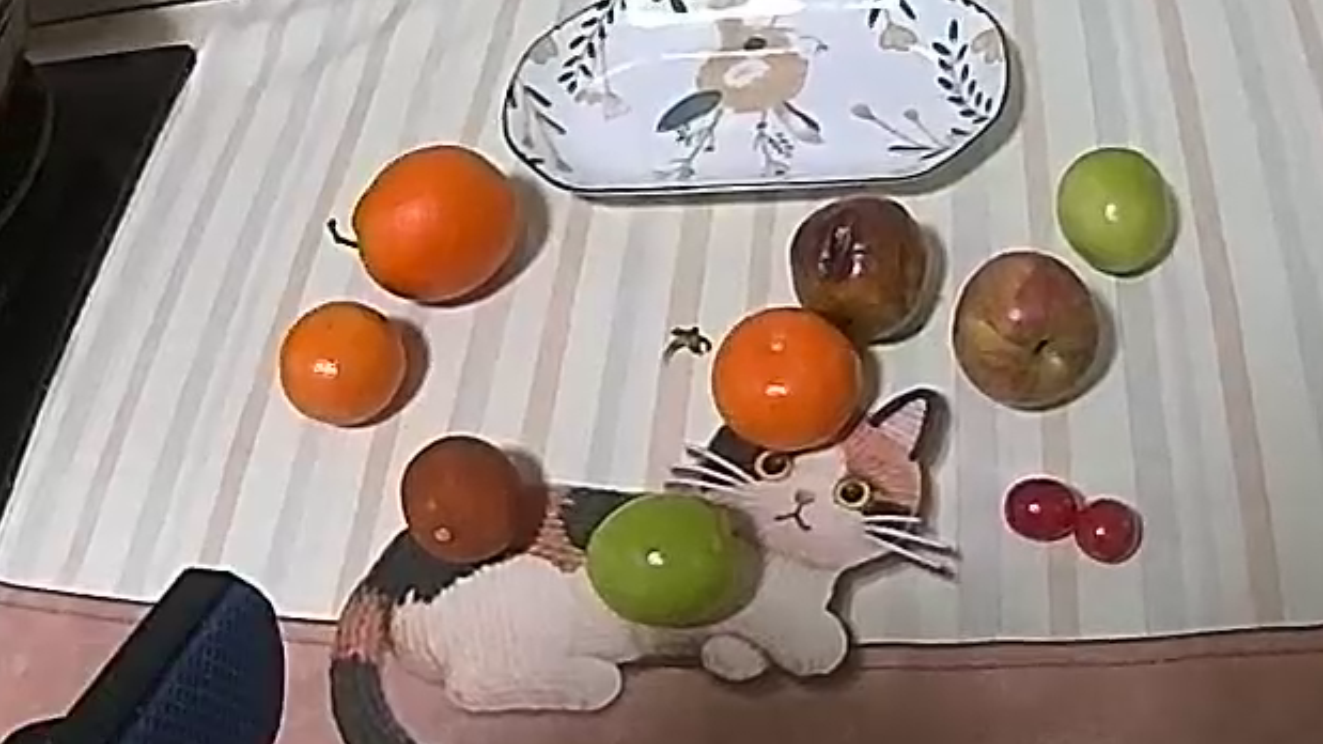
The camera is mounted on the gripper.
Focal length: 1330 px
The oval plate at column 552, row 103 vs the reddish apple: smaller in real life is the reddish apple.
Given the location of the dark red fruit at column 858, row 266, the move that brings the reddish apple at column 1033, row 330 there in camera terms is 2.9 in left, 1.0 in up and 1.3 in forward.
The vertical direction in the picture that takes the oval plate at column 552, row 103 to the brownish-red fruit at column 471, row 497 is down.
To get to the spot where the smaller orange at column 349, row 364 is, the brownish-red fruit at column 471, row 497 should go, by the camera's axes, 2.9 in left, 1.9 in up and 2.2 in forward.
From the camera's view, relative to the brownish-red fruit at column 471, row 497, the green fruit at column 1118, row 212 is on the right.
